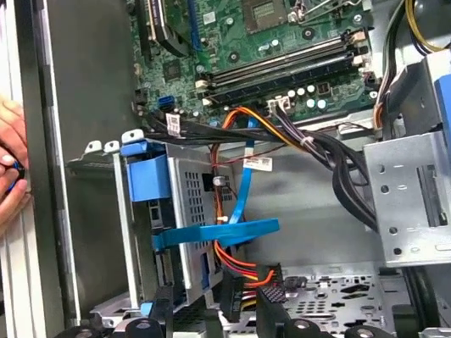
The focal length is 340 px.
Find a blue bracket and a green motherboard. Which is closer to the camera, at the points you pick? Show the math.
Blue bracket: pixel (229, 235), depth ≈ 17.7 cm
Green motherboard: pixel (246, 21), depth ≈ 34.5 cm
Depths: 17.7 < 34.5
Answer: blue bracket
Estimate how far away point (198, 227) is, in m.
0.174
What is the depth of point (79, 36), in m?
0.300
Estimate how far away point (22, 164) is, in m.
0.467
